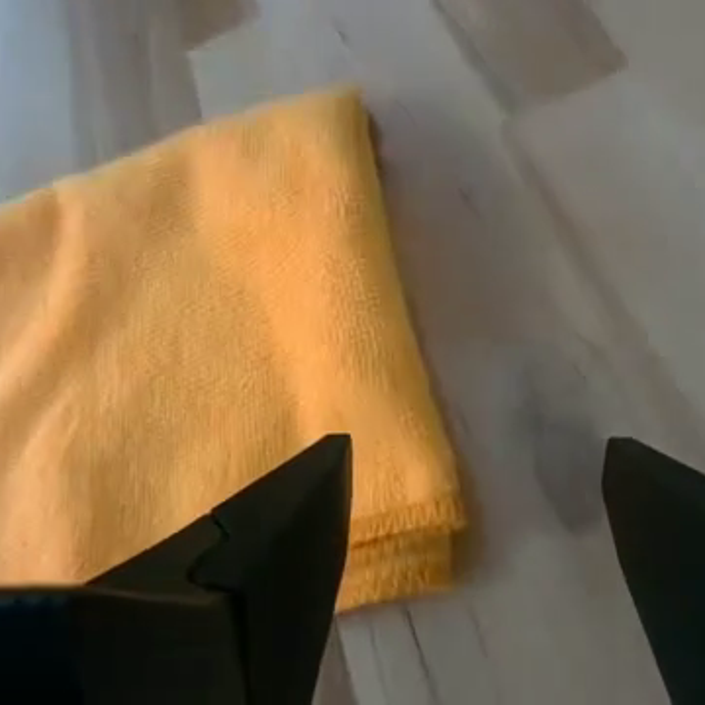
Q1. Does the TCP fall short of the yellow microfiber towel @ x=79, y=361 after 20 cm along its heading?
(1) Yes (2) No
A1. 2

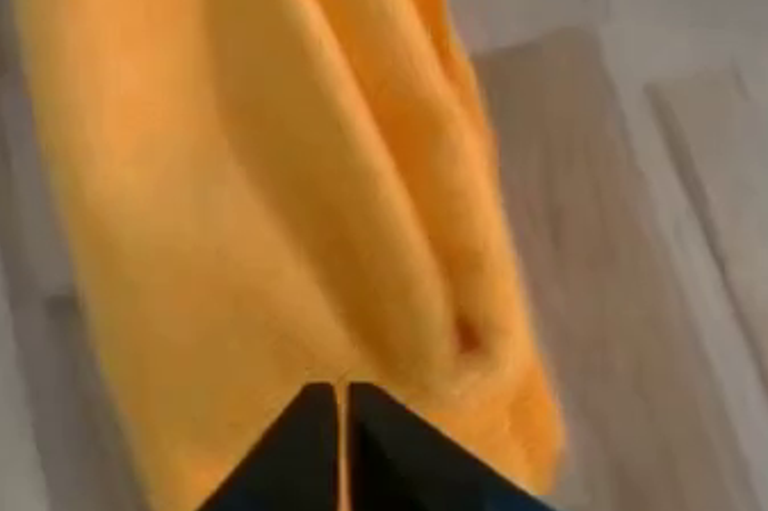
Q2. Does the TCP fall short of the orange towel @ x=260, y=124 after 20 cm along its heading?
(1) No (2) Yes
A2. 1

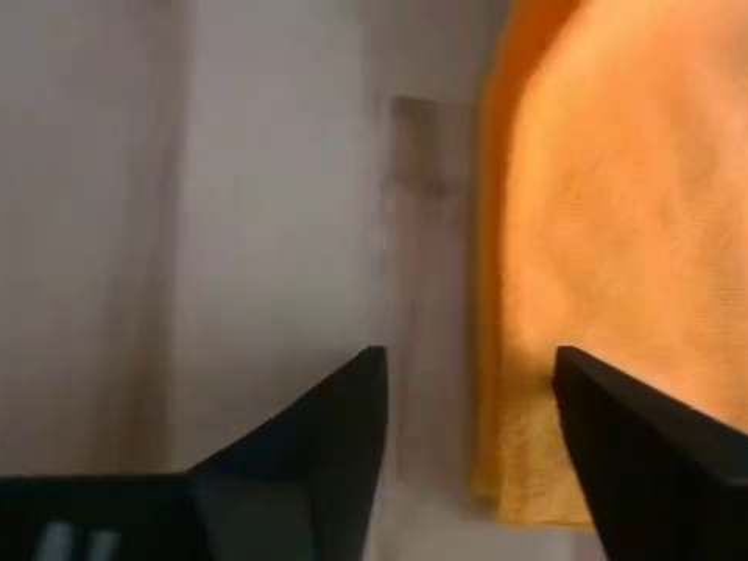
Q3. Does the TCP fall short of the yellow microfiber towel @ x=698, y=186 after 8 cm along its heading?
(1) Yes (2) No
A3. 2

